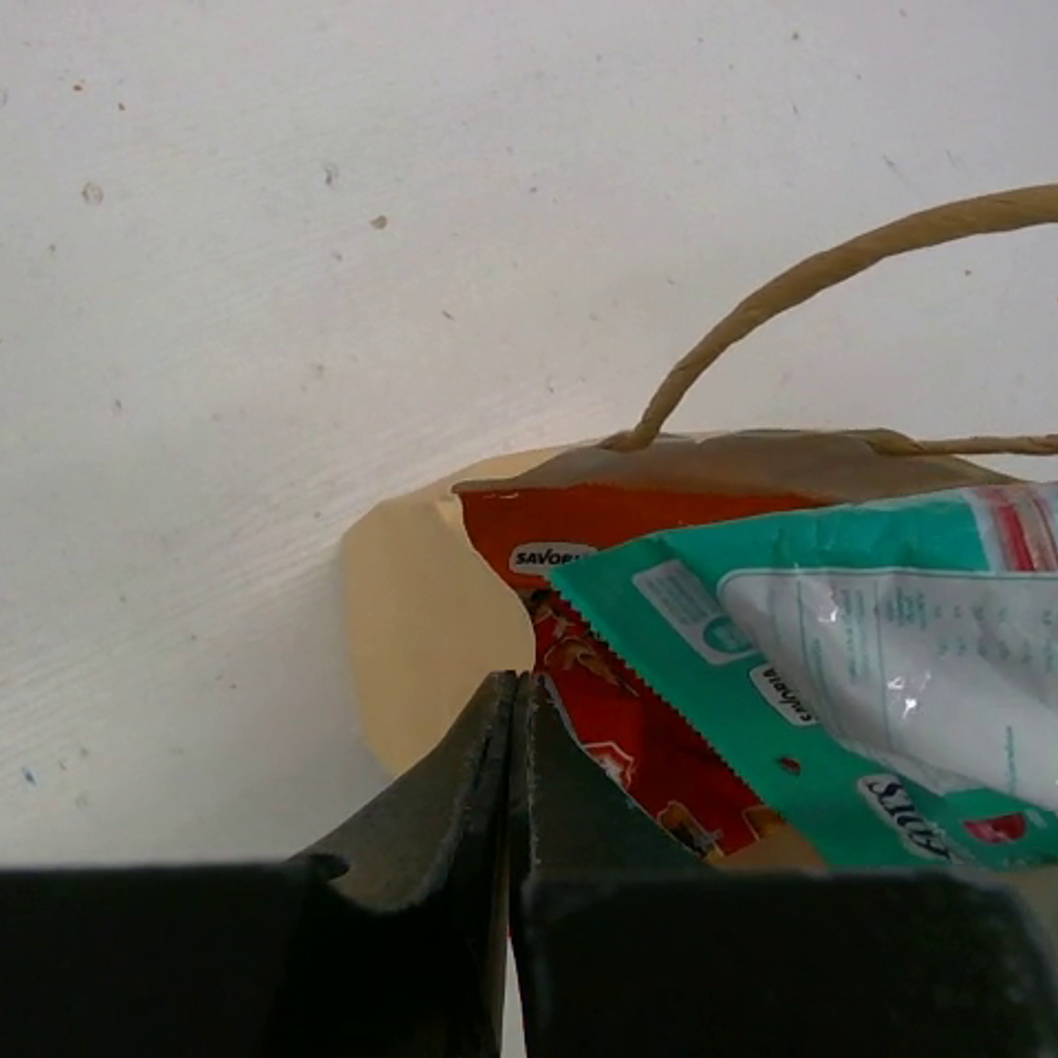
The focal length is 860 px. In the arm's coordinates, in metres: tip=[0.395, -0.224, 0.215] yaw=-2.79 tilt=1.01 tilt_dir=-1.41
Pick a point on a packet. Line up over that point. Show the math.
Packet: at (1021, 662)
Spot straight below the gripper: (397, 665)
Error right in the image ≈ 0.055 m
Error up in the image ≈ 0.003 m
Image right, in the arm's axes = (cos(yaw), sin(yaw)) = (cos(-2.79), sin(-2.79)) = (-0.939, -0.344)
Image up, in the arm's axes = (-sin(yaw), cos(yaw)) = (0.344, -0.939)
Move = error right · image right + error up · image up = 0.055 · (-0.939, -0.344) + 0.003 · (0.344, -0.939) = (-0.051, -0.022) m
Target = tip + move = (0.395, -0.224) + (-0.051, -0.022) = (0.344, -0.246) m
Distance to move = √((-0.051)² + (-0.022)²) = 0.056 m
Lined up already (within 0.02 m)? 0.056 ≥ 0.02, so no
